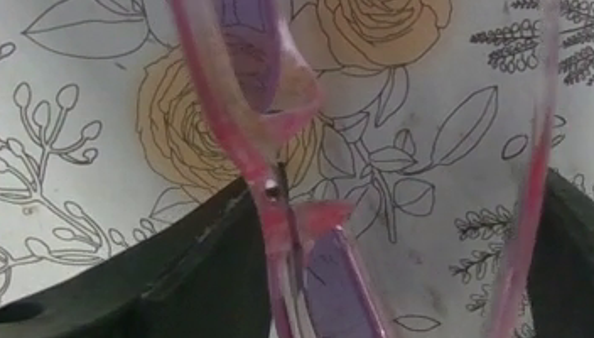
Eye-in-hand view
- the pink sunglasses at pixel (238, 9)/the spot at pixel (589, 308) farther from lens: the pink sunglasses at pixel (238, 9)
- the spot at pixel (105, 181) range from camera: 17 centimeters
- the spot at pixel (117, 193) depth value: 17 centimeters
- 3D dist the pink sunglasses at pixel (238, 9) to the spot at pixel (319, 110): 3 centimeters
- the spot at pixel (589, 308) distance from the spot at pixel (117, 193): 11 centimeters
